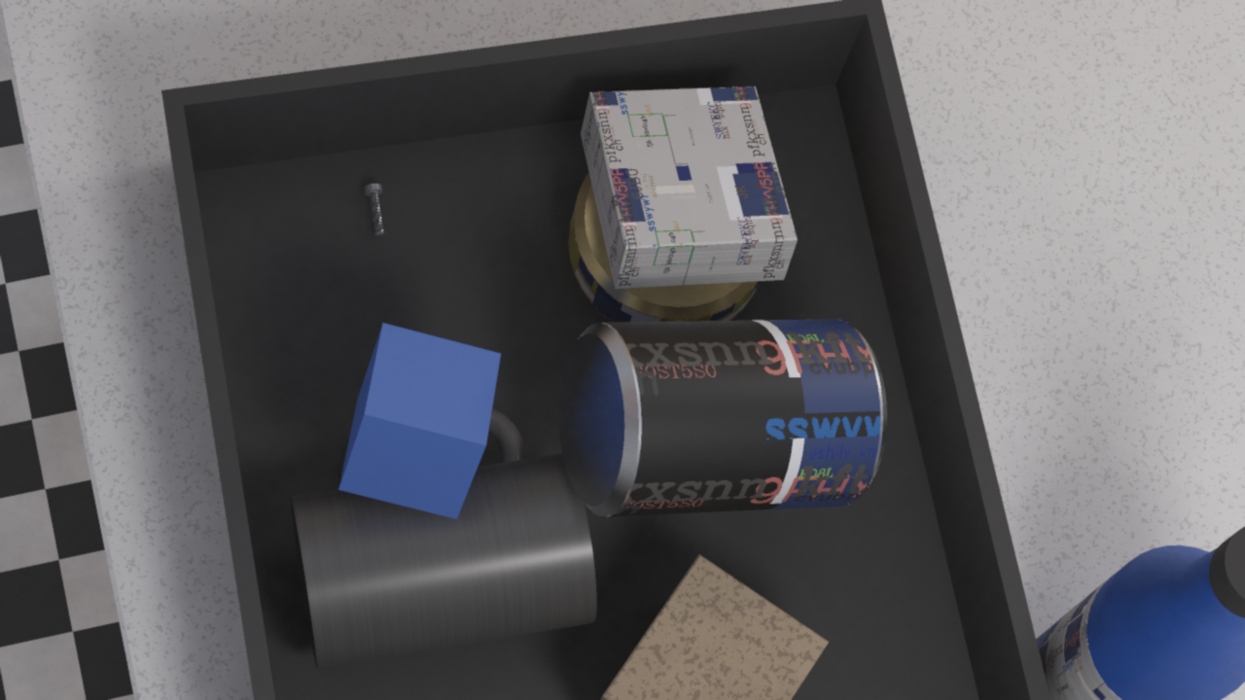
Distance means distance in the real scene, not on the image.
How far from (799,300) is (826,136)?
0.257 ft

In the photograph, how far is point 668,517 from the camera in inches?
43.50

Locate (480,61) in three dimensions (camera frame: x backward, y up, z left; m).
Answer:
(-1.082, 0.118, 0.058)

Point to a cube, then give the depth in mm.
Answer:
(420,421), 990 mm

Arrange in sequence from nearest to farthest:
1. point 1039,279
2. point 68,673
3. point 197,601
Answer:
point 197,601 < point 1039,279 < point 68,673

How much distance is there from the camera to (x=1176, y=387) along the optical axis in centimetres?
115.0

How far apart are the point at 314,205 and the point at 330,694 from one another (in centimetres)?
21.1

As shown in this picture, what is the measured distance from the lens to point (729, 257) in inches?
41.88

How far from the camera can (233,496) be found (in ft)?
3.33

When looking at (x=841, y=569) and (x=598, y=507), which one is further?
(x=841, y=569)

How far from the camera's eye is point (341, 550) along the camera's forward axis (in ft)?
3.33

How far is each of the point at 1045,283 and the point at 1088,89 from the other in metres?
0.10

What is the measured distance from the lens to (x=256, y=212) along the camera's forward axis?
1.13 meters

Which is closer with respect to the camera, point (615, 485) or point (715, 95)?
point (615, 485)

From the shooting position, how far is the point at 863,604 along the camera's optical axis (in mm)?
1102

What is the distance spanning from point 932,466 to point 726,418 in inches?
6.01

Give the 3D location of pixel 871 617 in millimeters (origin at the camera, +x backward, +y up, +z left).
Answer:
(-1101, -111, -103)

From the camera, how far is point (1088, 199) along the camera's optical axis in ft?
3.85

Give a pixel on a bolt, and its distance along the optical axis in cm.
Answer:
[374, 205], 112.9 cm
